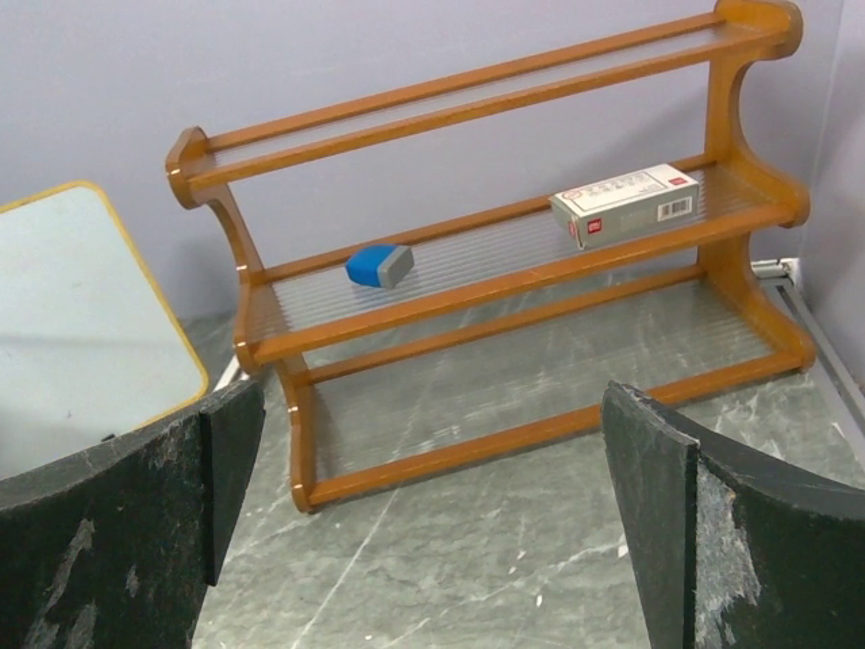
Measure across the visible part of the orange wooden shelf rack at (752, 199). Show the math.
True size ≈ 49.4 cm
Edge pixels: (237, 322), (801, 186)
Size in pixels = √((801 - 237)² + (322 - 186)²) = 580 px
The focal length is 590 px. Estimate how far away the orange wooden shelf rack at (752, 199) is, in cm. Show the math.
Distance from the camera = focal length · true size / size in pixels = 590 · 49.4 / 580 = 50.3 cm
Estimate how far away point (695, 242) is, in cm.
49.1
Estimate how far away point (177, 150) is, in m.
0.442
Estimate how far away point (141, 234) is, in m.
0.795
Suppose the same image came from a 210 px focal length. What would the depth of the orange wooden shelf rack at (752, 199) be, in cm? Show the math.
Distance from the camera = focal length · true size / size in pixels = 210 · 49.4 / 580 = 17.9 cm
